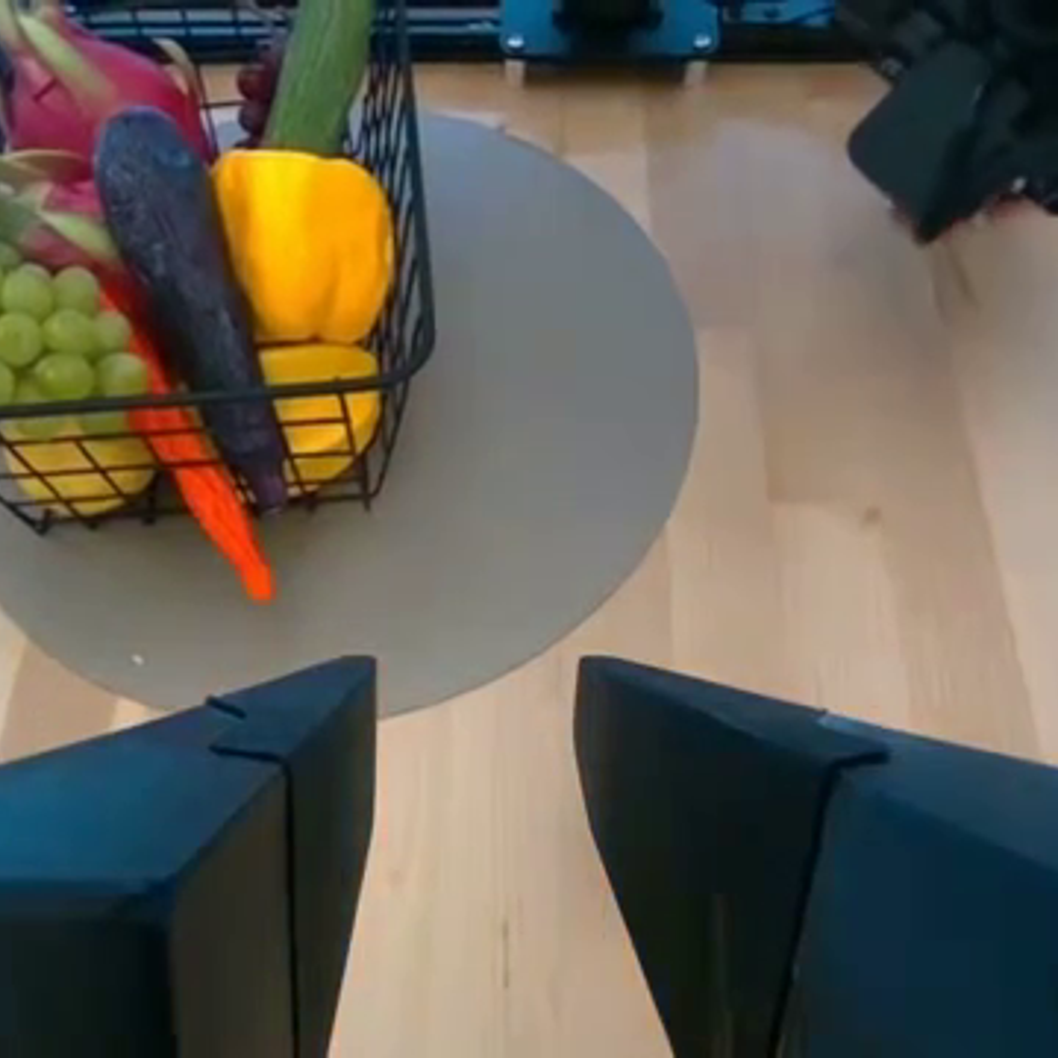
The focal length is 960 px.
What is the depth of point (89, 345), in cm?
35.1
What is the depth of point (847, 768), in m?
0.06
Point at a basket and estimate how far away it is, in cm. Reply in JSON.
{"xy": [89, 480], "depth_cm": 41.3}
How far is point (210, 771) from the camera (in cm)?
6.2
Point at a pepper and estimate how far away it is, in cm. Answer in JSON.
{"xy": [307, 210], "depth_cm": 38.1}
